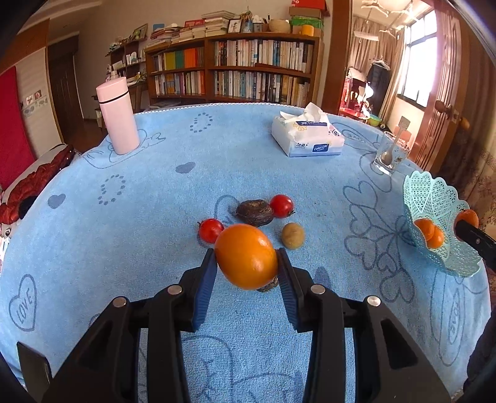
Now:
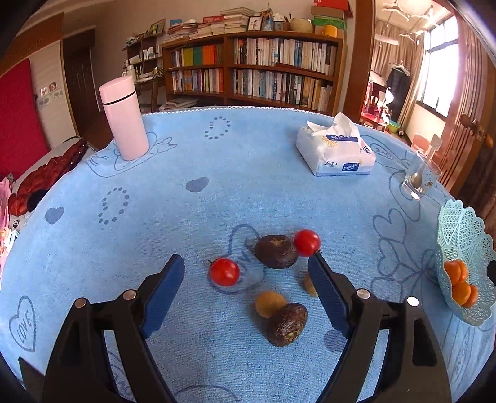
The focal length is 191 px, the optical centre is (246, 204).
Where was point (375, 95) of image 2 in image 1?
[355, 90]
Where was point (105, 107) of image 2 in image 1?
[102, 106]
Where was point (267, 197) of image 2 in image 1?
[246, 174]
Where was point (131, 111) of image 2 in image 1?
[125, 109]
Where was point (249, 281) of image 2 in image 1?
hidden
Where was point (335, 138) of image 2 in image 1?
[305, 124]
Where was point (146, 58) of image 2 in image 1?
[129, 63]
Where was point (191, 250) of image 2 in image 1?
[182, 218]
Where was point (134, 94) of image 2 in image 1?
[127, 93]
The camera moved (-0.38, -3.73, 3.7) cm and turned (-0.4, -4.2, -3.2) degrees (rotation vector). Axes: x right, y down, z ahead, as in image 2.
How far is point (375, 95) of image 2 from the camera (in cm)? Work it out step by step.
Same point in image 1: (355, 90)
Lens distortion: too large to triangulate
Depth ≈ 200.6 cm
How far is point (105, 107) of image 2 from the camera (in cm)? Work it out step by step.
Same point in image 1: (102, 106)
Lens distortion: too large to triangulate
Depth ≈ 22.3 cm
